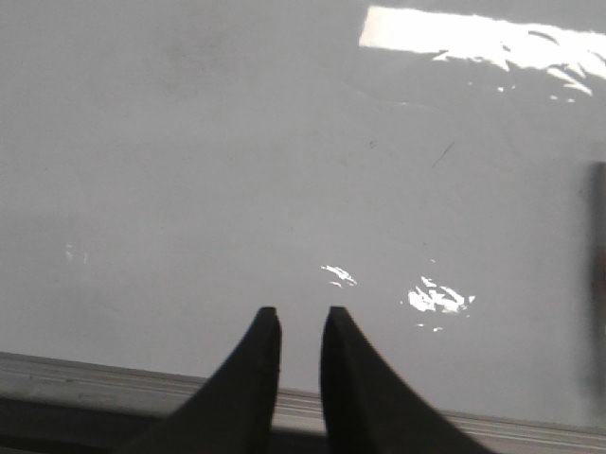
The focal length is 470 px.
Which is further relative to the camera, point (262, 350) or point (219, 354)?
point (219, 354)

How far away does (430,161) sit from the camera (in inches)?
9.32

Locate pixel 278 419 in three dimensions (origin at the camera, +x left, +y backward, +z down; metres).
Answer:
(0.012, -0.227, 0.102)

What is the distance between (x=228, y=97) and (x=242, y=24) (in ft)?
0.12

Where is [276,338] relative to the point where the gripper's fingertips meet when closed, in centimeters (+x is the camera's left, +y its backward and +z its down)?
(0.5, 1.9, -0.6)

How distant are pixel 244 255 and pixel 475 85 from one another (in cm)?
14.5

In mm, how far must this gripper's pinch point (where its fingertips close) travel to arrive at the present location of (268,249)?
119

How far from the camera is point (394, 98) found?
0.24m

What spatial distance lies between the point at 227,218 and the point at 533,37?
18.1 centimetres

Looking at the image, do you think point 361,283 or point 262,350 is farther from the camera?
point 361,283

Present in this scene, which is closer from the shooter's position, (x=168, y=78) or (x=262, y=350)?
(x=262, y=350)

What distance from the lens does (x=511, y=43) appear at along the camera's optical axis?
23.9cm

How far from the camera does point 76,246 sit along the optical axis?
0.23m

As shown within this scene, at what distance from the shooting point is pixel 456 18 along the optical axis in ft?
0.78

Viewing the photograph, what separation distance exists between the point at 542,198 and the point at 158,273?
196mm

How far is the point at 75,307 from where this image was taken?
230mm

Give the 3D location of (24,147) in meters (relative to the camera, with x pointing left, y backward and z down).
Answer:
(0.137, -0.230, -0.030)

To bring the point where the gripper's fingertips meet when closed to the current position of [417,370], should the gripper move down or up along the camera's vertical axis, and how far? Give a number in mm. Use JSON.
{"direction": "down", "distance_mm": 48}

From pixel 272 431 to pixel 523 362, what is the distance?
0.13m

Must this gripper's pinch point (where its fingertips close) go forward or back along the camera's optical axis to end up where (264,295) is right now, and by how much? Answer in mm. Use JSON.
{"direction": "forward", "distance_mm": 117}

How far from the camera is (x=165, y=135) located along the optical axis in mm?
233

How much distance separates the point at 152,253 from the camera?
9.13 inches

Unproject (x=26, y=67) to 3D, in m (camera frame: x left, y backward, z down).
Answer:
(0.136, -0.231, -0.069)

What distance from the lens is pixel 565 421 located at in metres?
0.23

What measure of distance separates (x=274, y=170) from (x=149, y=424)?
13.4cm
